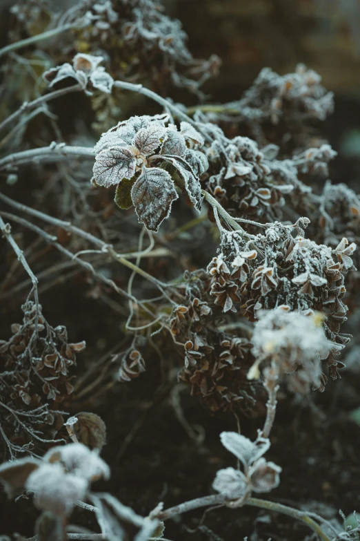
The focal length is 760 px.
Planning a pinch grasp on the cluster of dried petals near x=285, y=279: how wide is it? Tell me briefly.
Probably around 8.0 centimeters.
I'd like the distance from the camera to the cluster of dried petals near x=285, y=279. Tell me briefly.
About 43.6 centimeters from the camera.
